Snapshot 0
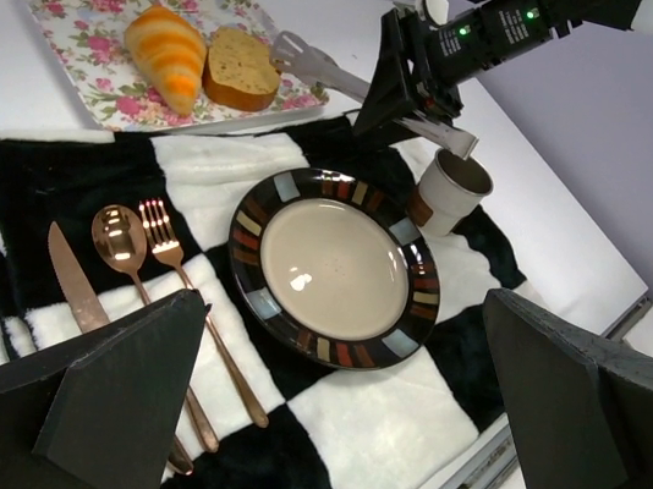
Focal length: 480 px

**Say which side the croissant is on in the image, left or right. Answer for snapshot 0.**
Left.

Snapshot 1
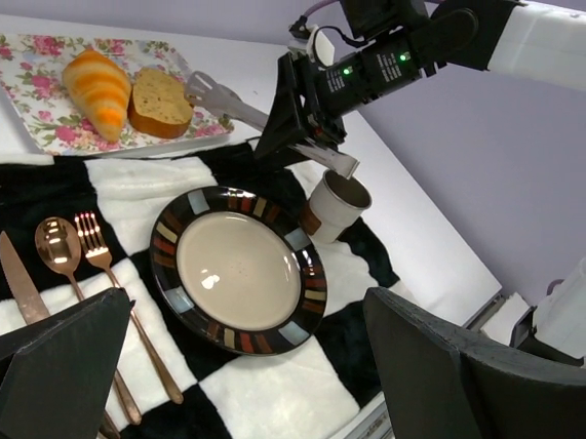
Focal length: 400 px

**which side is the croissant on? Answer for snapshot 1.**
Left.

